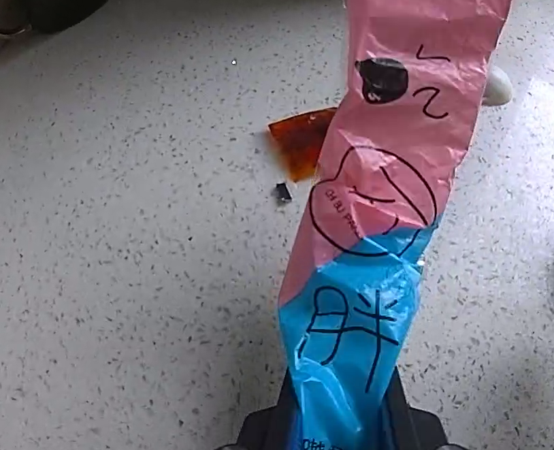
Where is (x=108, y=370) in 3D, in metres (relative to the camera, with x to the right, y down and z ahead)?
(-0.069, 0.055, 0.149)

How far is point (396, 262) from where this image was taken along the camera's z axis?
0.349 ft

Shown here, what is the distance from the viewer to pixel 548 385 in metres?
0.123

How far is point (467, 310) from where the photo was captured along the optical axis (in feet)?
0.469

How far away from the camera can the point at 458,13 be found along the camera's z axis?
0.349ft

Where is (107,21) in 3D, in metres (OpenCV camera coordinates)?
(-0.141, -0.165, 0.288)

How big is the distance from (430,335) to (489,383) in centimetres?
2.9

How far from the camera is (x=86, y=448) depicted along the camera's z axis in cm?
13.4

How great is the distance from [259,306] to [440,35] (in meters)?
0.113

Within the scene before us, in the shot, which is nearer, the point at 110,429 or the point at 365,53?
the point at 365,53

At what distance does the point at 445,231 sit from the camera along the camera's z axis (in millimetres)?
161

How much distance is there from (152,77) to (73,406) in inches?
7.28

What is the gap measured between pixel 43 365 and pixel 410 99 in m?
0.174

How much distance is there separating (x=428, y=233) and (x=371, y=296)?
0.091 ft

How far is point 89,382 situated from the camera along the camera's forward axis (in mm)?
147

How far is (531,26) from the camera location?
0.777ft

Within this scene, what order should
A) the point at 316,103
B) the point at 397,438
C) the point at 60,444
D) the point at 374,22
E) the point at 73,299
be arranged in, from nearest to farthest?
the point at 397,438 → the point at 374,22 → the point at 60,444 → the point at 73,299 → the point at 316,103

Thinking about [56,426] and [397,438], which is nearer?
[397,438]

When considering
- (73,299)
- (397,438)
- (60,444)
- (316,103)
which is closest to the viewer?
(397,438)

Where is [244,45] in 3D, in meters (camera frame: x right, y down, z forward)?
(-0.023, -0.110, 0.240)

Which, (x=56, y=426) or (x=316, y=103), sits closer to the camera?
(x=56, y=426)

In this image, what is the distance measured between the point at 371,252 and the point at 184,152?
0.124 m

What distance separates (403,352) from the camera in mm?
139
